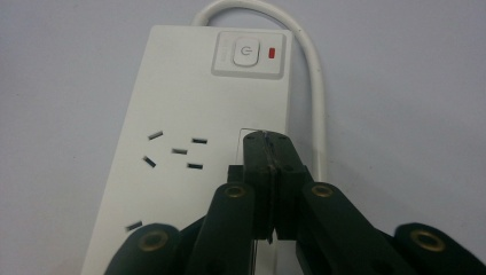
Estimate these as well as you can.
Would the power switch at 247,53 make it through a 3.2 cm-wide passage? Yes.
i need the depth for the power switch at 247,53 Its depth is about 13.4 cm.
